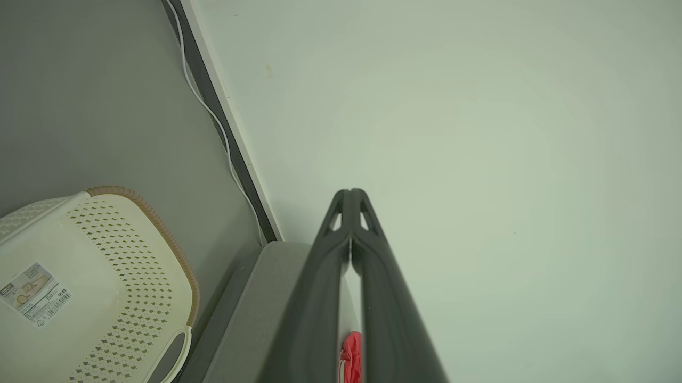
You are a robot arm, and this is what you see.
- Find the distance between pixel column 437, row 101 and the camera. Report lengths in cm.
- 54.7 cm
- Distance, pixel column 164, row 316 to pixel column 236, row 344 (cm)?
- 15.5 cm
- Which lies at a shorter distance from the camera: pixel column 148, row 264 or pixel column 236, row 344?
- pixel column 148, row 264
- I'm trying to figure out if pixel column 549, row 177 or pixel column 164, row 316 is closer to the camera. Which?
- pixel column 164, row 316
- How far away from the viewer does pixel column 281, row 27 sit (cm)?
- 50.9 cm
